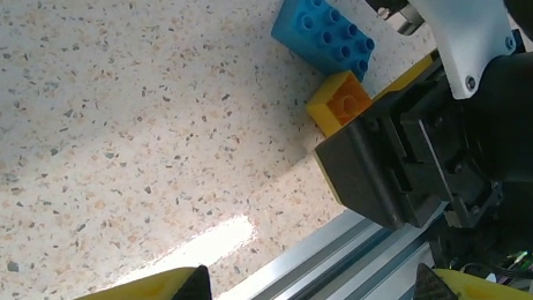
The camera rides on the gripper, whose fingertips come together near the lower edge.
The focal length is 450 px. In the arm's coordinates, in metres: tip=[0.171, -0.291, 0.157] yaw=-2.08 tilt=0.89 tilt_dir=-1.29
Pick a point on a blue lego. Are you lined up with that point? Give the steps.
Blue lego: at (310, 28)
Going straight down, the gripper lands at: (104, 229)
Error right in the image ~ 0.101 m
Error up in the image ~ 0.110 m
Image right, in the arm's axes = (cos(yaw), sin(yaw)) = (cos(-2.08), sin(-2.08)) = (-0.487, -0.873)
Image up, in the arm's axes = (-sin(yaw), cos(yaw)) = (0.873, -0.487)
Move = error right * image right + error up * image up = 0.101 * (-0.487, -0.873) + 0.110 * (0.873, -0.487) = (0.047, -0.142) m
New position = tip + move = (0.171, -0.291) + (0.047, -0.142) = (0.218, -0.433) m
Length of the move = sqrt(0.047**2 + (-0.142)**2) = 0.150 m
Lined up (within 0.02 m)? 0.150 >= 0.02, so no
